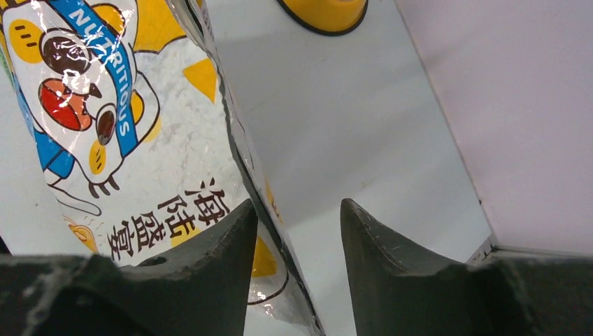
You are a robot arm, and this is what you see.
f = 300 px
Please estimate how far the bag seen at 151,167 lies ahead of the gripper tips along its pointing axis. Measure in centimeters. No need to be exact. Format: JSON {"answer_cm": 3}
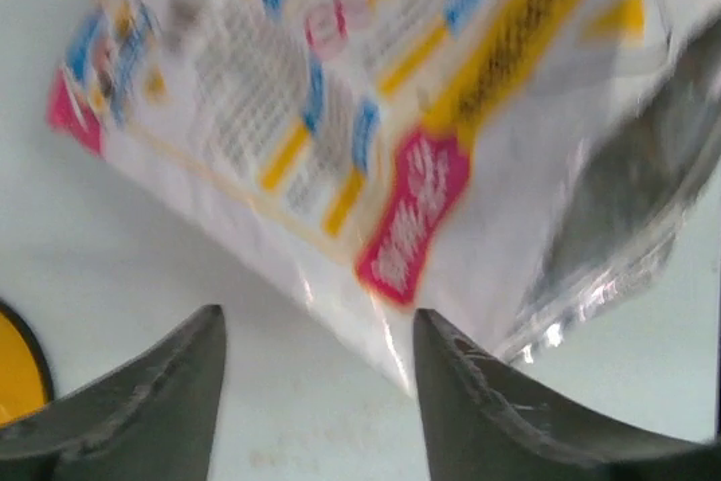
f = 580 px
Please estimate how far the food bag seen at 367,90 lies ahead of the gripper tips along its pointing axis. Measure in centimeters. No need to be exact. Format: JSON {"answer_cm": 11}
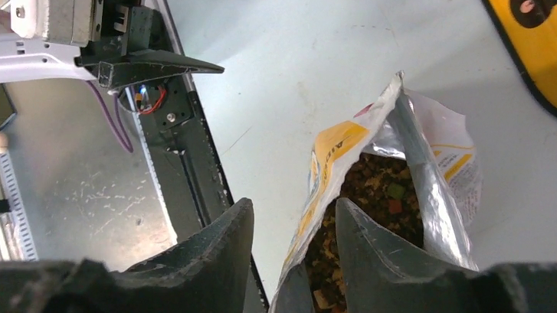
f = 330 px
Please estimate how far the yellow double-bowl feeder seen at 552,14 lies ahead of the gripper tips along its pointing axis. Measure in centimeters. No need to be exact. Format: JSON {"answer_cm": 27}
